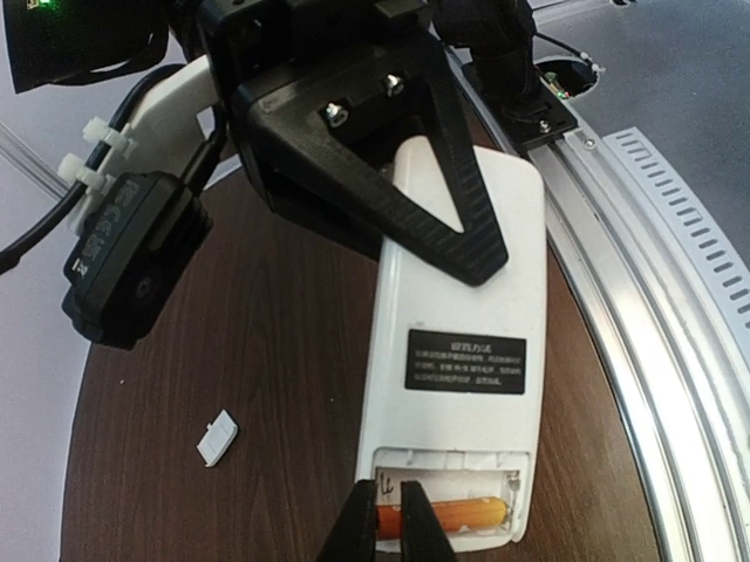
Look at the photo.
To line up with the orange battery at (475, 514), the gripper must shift right.
